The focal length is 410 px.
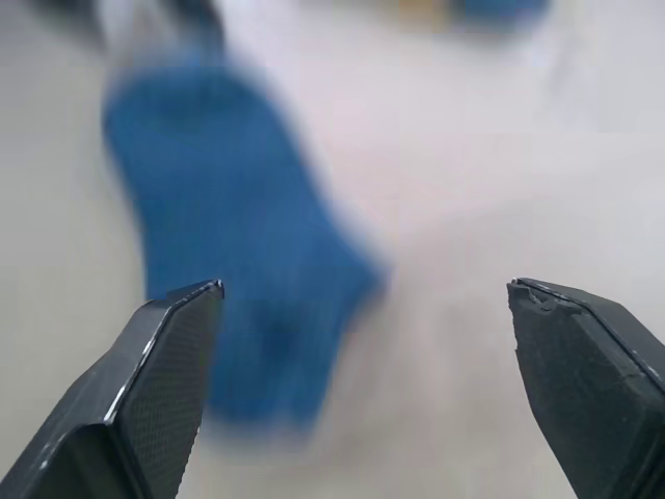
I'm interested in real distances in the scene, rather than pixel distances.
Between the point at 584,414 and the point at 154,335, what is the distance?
0.241 ft

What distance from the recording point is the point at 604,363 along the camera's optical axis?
6.4 cm

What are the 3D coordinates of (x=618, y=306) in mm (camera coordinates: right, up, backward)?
(54, -10, -74)

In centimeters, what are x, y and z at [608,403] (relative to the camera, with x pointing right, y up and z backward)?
(4.4, -2.4, -6.3)

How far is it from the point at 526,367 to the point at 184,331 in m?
0.07

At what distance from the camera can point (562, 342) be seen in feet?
0.25

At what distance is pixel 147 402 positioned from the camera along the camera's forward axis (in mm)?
62

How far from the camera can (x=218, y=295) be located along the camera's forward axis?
3.83 inches

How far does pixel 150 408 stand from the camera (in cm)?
6.2

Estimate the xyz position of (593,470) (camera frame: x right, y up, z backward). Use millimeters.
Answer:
(44, -36, -65)

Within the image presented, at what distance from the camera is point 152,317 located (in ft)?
0.24

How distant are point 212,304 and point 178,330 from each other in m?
0.02

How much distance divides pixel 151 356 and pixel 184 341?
0.035 feet

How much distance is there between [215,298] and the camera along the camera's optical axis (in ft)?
0.31

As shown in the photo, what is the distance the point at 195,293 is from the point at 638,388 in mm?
79

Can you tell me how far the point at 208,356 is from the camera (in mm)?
87

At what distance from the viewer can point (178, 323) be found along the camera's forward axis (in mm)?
73
